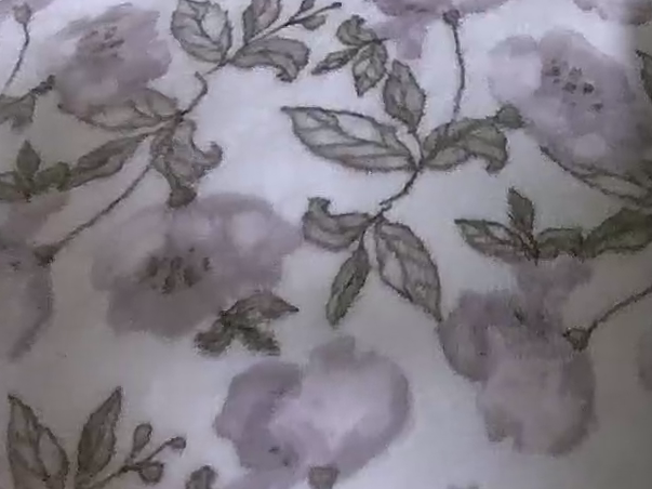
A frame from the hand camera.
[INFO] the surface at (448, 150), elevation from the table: 0.0 centimetres
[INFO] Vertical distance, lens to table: 22.1 centimetres
